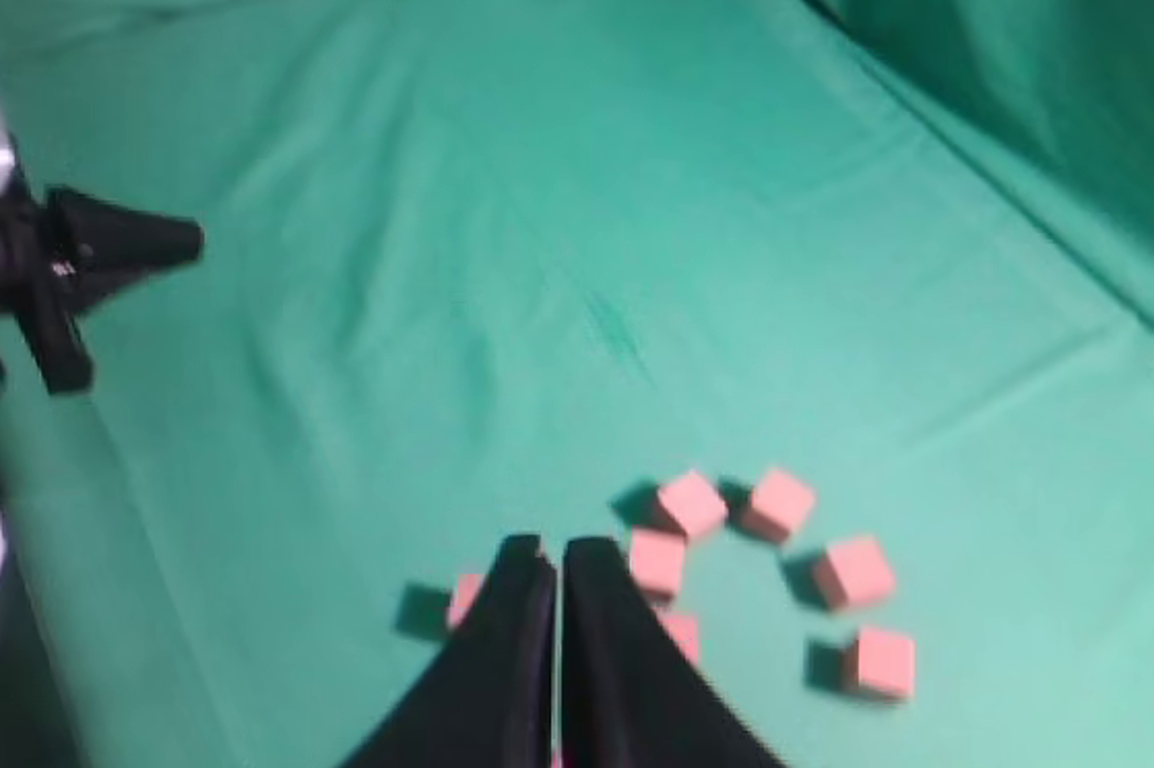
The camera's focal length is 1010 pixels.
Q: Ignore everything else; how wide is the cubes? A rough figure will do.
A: Close to 33 mm.
